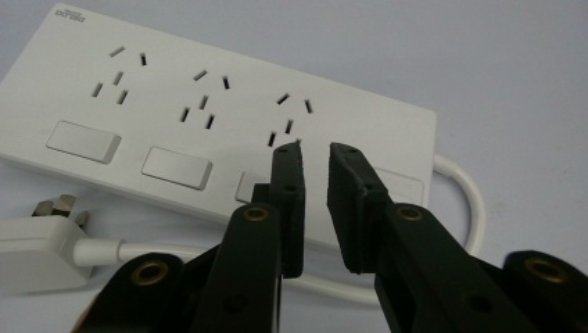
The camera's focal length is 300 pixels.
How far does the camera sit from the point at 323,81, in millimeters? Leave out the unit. 162
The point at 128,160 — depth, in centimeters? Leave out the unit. 13.6
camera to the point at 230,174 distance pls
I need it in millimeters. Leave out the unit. 140
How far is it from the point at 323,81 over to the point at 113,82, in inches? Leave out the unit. 4.2
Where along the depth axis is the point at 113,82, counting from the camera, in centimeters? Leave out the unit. 14.7
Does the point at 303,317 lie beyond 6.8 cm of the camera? yes
